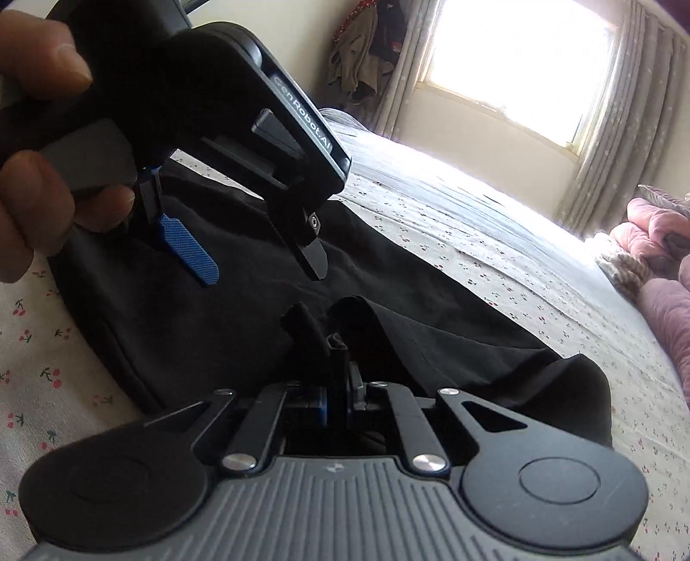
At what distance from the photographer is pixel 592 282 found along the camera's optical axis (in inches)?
25.03

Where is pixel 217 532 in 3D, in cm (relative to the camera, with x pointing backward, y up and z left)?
(-3.8, -3.7, 1.8)

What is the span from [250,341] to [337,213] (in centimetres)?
22.3

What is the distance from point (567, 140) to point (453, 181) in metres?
1.81

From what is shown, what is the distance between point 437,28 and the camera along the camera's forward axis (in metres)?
1.75

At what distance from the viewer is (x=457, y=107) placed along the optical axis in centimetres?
200.7

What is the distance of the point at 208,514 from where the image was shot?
0.04 meters

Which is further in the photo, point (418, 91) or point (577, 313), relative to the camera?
point (418, 91)

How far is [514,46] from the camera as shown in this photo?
63.82 inches

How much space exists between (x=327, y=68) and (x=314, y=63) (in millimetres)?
138

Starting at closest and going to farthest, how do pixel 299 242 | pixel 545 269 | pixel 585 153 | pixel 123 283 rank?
pixel 299 242
pixel 123 283
pixel 545 269
pixel 585 153

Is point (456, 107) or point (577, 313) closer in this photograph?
point (577, 313)

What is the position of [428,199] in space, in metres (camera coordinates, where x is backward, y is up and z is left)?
(-0.646, 0.205, -0.196)

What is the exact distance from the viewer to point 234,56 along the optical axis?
76 millimetres

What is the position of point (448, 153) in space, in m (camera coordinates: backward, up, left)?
(-2.182, 1.075, -0.857)

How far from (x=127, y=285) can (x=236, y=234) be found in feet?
0.36

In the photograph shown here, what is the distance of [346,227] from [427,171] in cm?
78.4

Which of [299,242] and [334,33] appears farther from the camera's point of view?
[334,33]

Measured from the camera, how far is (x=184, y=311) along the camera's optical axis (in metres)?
0.18

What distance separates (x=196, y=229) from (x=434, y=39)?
2588mm

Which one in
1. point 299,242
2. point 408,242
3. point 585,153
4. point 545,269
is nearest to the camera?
point 299,242

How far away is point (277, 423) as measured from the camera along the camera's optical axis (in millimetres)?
75

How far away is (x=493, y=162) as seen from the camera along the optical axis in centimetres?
206.2
